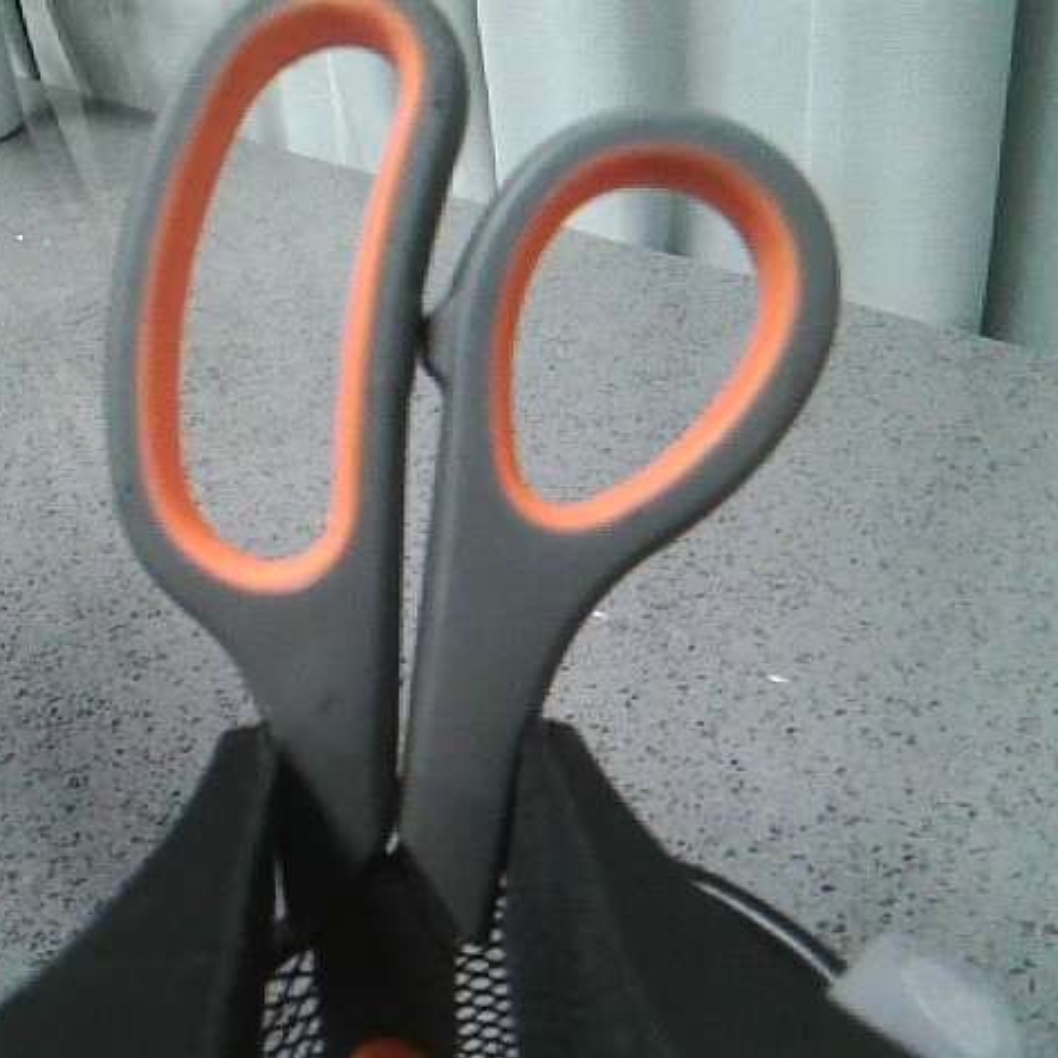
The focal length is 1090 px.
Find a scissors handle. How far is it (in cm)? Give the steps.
Location: (305, 622)
Opposite edges: (107, 417), (401, 447)
Size in pixels = sqrt((401 - 107)^2 + (447 - 417)^2) = 296 px
Actual size: about 2.8 cm
Depth = focal length * actual size / size in pixels = 1090 * 2.8 / 296 = 10.3 cm
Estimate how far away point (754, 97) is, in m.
0.495
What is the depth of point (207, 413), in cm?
46.3
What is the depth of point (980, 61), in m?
0.384
